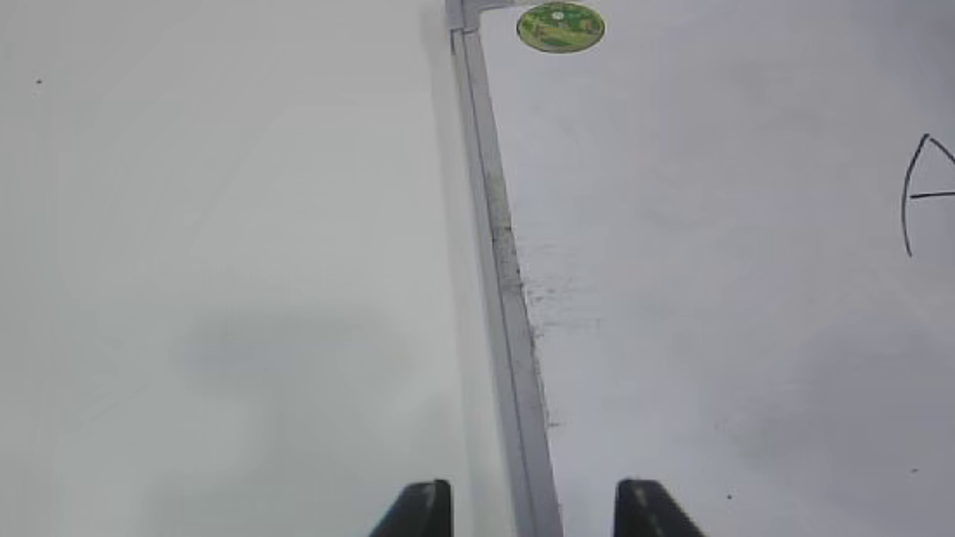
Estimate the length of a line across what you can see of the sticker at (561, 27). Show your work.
True size ≈ 5.3 cm
Opposite edges: (519, 27), (604, 27)
Size in the image = 604 - 519 = 85 px
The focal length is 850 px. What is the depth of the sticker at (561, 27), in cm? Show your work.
Depth = focal length × true size / size in the image = 850 × 5.3 / 85 = 53.0 cm
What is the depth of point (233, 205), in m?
0.446
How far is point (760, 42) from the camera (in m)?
0.523
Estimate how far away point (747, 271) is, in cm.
40.9
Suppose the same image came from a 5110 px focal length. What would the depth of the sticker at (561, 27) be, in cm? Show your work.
Depth = focal length × true size / size in the image = 5110 × 5.3 / 85 = 318.6 cm
